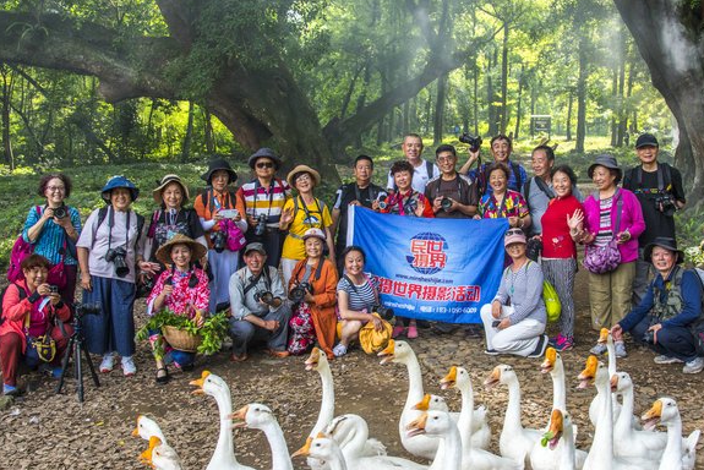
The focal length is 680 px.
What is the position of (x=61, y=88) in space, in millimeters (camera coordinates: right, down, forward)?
(-11620, -5873, 27698)

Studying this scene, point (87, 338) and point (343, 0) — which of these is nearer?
point (87, 338)

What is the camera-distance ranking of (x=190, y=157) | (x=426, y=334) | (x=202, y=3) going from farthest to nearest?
(x=190, y=157) > (x=202, y=3) > (x=426, y=334)

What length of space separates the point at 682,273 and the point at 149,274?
573 cm

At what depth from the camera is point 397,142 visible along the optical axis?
4051 cm

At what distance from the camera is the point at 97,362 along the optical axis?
7949 mm

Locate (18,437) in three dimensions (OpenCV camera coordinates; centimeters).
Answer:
(-302, 184, 631)

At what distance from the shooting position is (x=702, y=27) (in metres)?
11.1

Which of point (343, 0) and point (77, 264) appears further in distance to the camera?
point (343, 0)

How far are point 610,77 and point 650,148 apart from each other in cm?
3199

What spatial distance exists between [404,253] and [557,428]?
4908 millimetres

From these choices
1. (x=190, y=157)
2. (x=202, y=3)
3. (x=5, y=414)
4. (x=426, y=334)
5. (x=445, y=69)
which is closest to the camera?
(x=5, y=414)

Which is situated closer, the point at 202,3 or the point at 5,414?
the point at 5,414

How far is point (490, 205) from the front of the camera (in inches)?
326

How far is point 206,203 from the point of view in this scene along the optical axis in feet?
26.4

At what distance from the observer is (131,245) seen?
7.57 meters

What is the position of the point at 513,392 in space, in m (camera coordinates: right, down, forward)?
(1.19, 1.15, 4.94)

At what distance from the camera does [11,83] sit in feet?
95.9

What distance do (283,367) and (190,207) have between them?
2159mm

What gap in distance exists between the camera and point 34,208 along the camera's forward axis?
25.7 ft

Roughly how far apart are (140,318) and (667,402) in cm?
766

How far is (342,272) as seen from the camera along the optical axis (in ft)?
29.3

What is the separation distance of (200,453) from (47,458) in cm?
133
